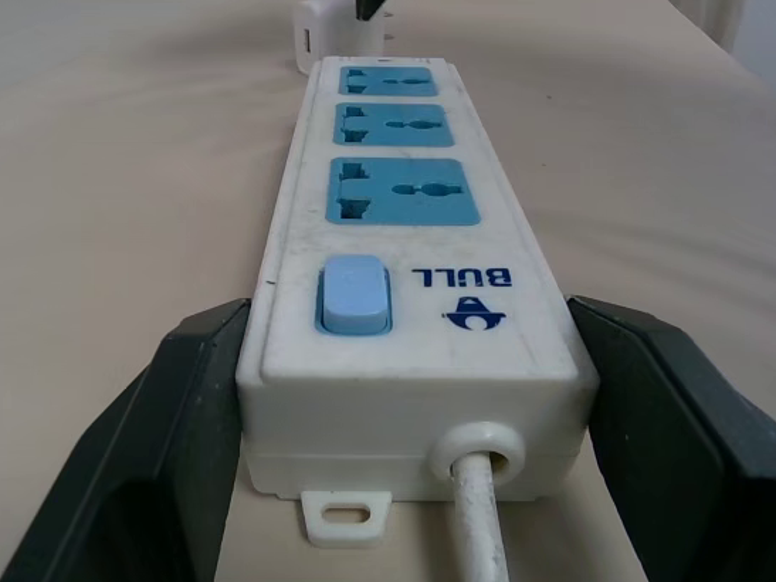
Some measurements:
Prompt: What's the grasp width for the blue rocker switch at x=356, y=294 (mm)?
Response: Around 12 mm

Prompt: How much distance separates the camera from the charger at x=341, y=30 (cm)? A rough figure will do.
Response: Around 29 cm

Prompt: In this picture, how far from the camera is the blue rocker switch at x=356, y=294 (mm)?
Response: Around 92 mm

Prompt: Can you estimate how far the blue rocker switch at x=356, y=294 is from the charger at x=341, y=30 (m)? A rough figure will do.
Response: Around 0.23 m

